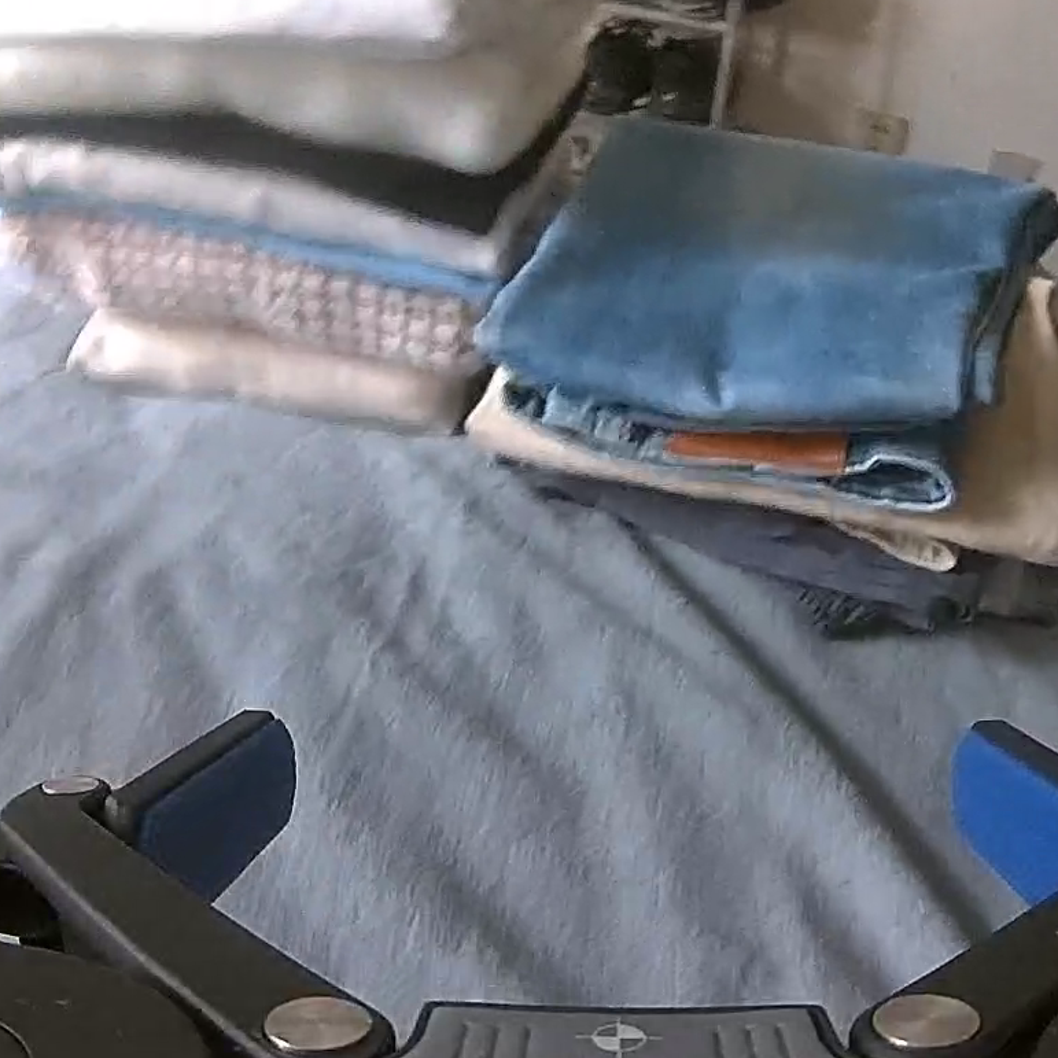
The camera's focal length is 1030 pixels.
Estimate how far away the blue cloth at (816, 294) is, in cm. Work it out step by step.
Actual span ≈ 18.7 cm
Edges: (538, 247), (1006, 327)
Span in pixels = √((1006 - 538)² + (327 - 247)²) = 475 px
Distance = focal length × actual span / span in pixels = 1030 × 18.7 / 475 = 40.5 cm
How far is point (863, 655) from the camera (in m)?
0.417
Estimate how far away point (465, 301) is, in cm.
44.0
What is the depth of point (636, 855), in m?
0.336
